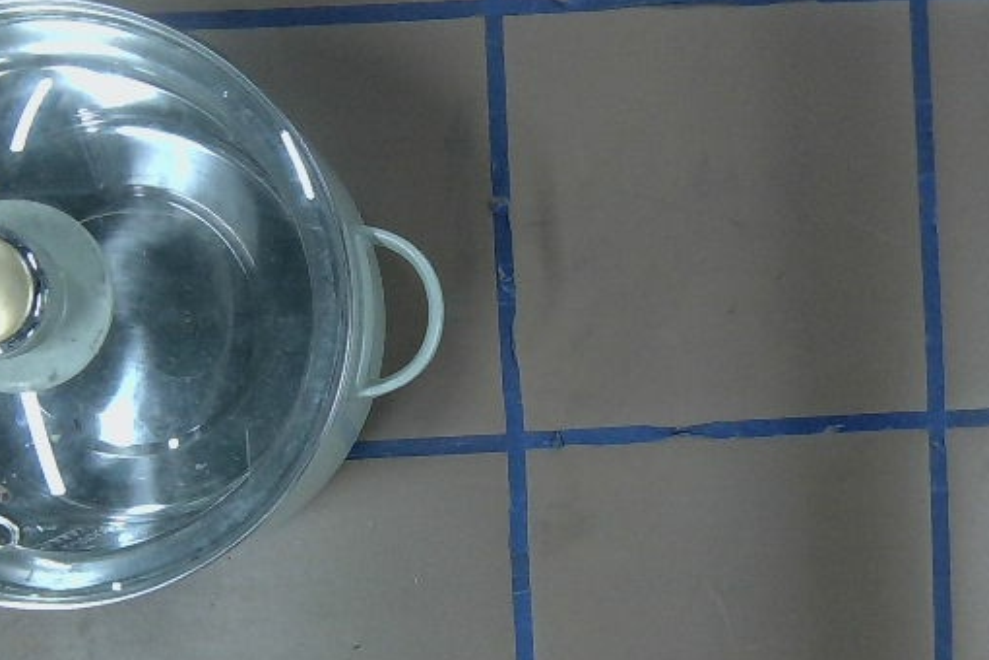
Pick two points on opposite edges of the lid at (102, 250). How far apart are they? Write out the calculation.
Physical size ≈ 23.6 cm
Edge pixels: (102, 6), (102, 598)
Size in pixels = 598 - 6 = 592 px
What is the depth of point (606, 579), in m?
0.502
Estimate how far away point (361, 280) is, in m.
0.374
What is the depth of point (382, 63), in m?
0.492
